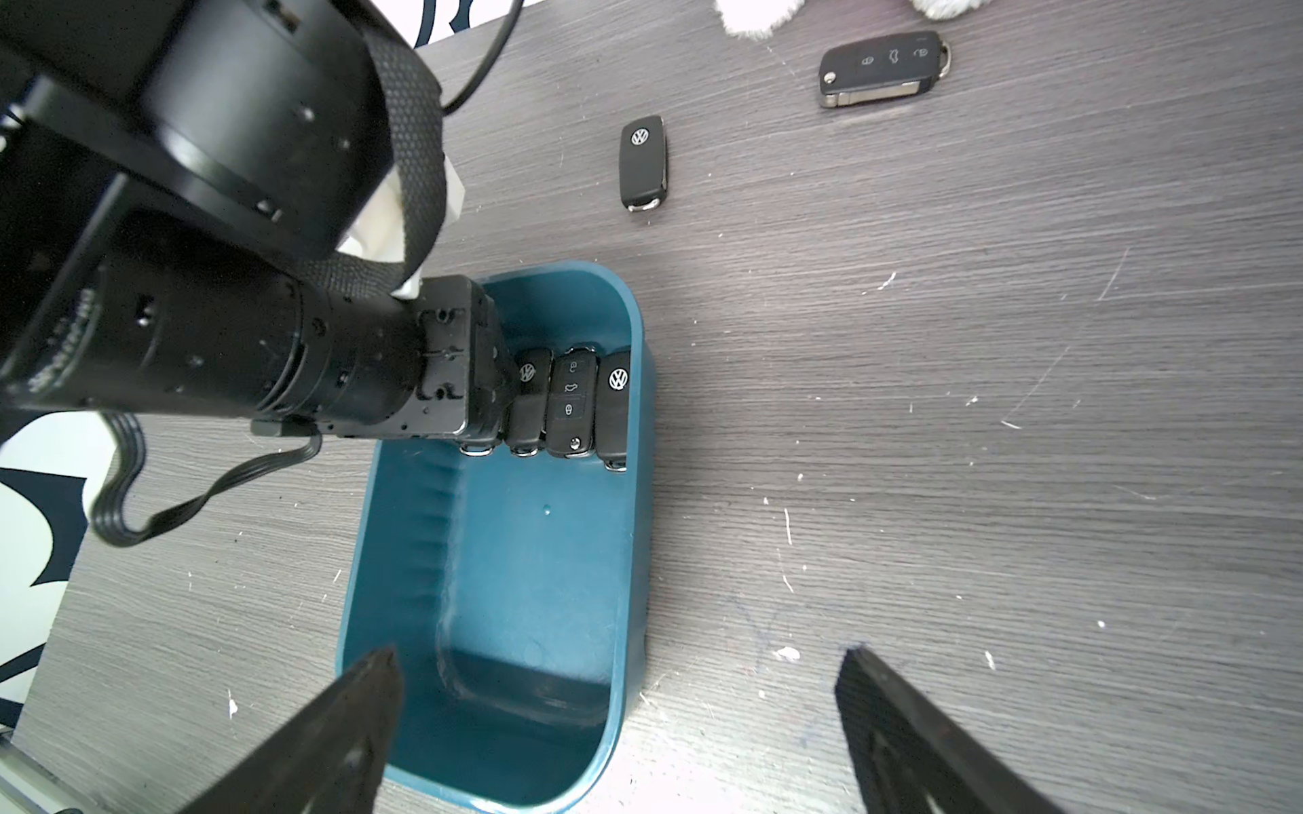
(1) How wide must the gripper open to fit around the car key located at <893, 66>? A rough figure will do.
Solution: The span of the car key located at <893, 66> from edge to edge is 4 centimeters.
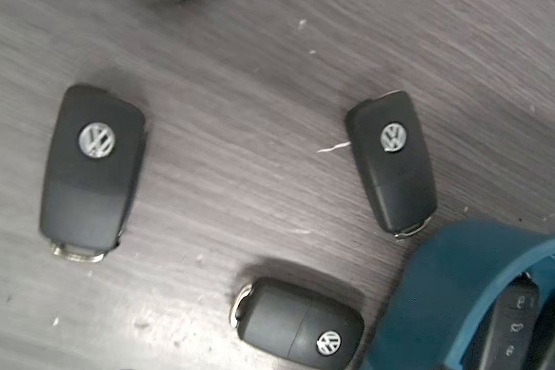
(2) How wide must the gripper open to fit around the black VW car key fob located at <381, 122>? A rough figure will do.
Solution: The span of the black VW car key fob located at <381, 122> from edge to edge is 3 centimeters.
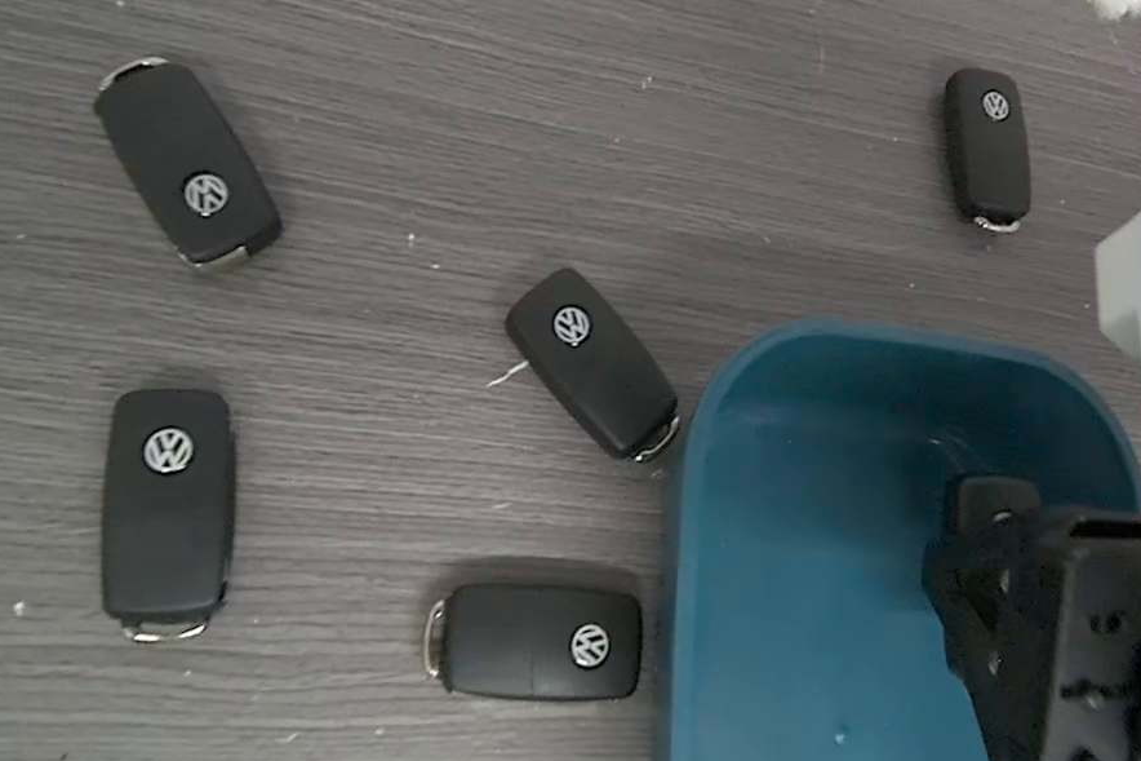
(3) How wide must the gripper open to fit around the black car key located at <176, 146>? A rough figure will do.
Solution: The span of the black car key located at <176, 146> from edge to edge is 3 centimeters.
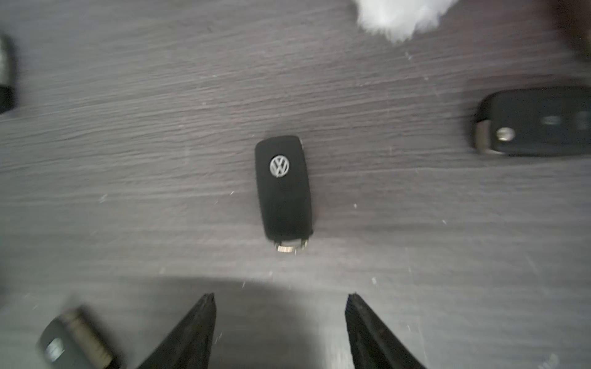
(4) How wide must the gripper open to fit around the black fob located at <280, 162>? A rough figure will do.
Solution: The span of the black fob located at <280, 162> from edge to edge is 3 centimeters.
